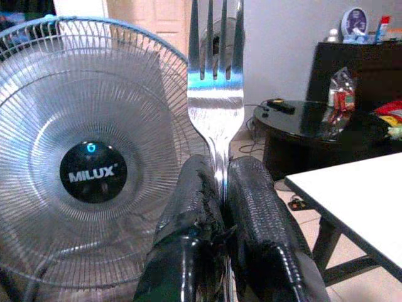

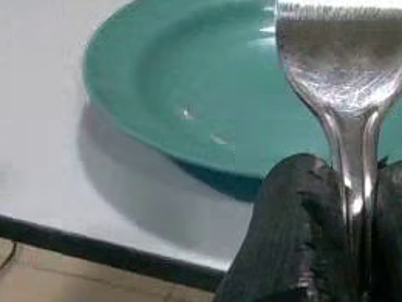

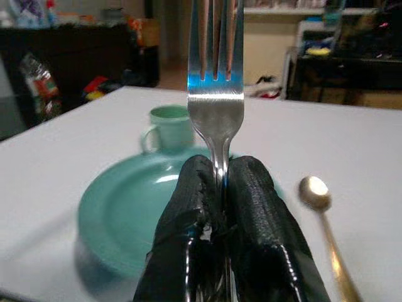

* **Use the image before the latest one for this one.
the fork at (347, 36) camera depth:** 11.4 centimeters
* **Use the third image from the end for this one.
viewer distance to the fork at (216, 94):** 11.3 centimeters
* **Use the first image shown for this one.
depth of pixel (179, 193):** 6.9 centimeters
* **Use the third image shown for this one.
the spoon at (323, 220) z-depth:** 28.9 centimeters
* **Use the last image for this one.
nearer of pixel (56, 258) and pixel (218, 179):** Pixel (218, 179)
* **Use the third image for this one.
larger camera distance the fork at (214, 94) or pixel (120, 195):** Pixel (120, 195)
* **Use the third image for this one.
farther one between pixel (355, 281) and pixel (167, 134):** Pixel (167, 134)
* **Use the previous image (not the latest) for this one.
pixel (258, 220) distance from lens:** 7.8 centimeters
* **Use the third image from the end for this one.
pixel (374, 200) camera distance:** 41.1 centimeters
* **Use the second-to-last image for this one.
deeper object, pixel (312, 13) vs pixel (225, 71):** Pixel (225, 71)
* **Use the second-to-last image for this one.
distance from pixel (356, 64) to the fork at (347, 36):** 0.6 centimeters
